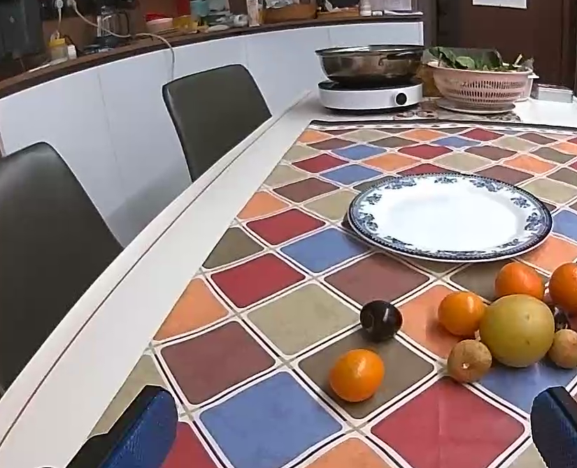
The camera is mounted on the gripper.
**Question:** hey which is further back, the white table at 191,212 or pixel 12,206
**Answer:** Pixel 12,206.

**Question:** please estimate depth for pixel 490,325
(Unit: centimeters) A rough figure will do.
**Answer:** 24cm.

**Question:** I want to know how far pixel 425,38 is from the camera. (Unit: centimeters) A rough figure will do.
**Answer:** 191cm.

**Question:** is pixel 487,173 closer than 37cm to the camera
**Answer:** No.

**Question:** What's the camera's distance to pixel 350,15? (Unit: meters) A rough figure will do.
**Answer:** 1.98m.

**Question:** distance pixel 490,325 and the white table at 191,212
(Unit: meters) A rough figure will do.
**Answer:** 0.41m.

